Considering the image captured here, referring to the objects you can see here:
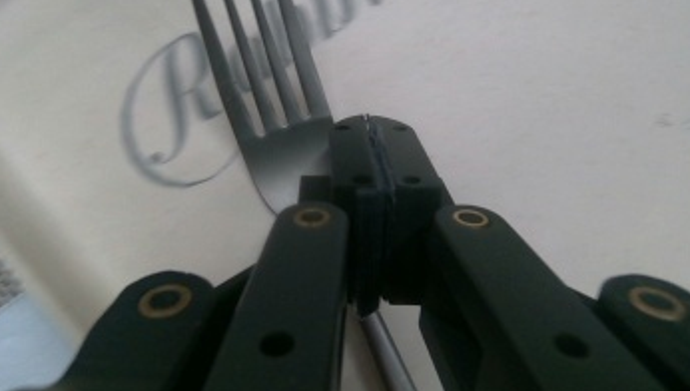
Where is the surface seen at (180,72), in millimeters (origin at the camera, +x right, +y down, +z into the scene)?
(-39, -29, 102)

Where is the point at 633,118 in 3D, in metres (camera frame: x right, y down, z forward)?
(0.084, -0.022, 0.127)

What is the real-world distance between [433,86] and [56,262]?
9.9 cm

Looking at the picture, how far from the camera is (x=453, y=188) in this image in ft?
0.38

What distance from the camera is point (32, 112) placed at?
9.5cm

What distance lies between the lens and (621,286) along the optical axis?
6.6 centimetres

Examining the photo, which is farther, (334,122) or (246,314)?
(334,122)

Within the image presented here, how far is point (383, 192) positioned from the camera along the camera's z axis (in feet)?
0.27

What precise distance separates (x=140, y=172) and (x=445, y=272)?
71 mm

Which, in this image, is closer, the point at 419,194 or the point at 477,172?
the point at 419,194

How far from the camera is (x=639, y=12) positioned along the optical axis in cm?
12.9

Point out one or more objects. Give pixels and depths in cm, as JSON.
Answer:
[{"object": "fork", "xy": [258, 106], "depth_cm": 10.5}]

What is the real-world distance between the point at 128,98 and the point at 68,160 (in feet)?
0.06

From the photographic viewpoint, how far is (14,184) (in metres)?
0.09

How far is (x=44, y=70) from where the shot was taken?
96mm

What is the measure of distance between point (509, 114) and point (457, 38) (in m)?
0.03

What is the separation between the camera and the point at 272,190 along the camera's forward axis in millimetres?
105

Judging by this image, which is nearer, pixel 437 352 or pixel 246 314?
pixel 246 314
